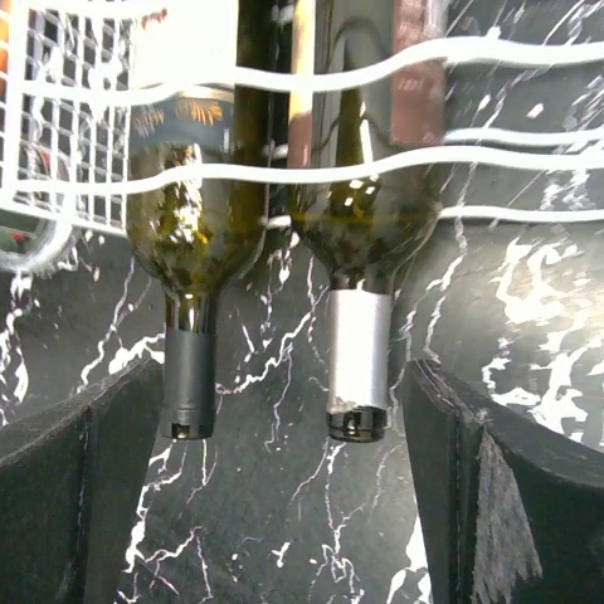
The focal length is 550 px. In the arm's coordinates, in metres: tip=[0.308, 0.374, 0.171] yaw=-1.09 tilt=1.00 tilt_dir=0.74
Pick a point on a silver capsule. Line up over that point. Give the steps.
Silver capsule: at (359, 359)
Going straight down, the gripper lands at: (382, 362)
Offset right in the picture ≈ -0.009 m
Offset up in the picture ≈ 0.002 m
Picture right, in the arm's axes = (cos(yaw), sin(yaw)) = (cos(-1.09), sin(-1.09)) = (0.462, -0.887)
Picture up, in the arm's axes = (-sin(yaw), cos(yaw)) = (0.887, 0.462)
Move = offset right × picture right + offset up × picture up = -0.009 × (0.462, -0.887) + 0.002 × (0.887, 0.462) = (-0.002, 0.009) m
New position = tip + move = (0.308, 0.374) + (-0.002, 0.009) = (0.306, 0.383) m
Distance to move = √((-0.002)² + 0.009²) = 0.009 m
Lined up to begin with (within 0.02 m)? 0.009 < 0.02, so yes
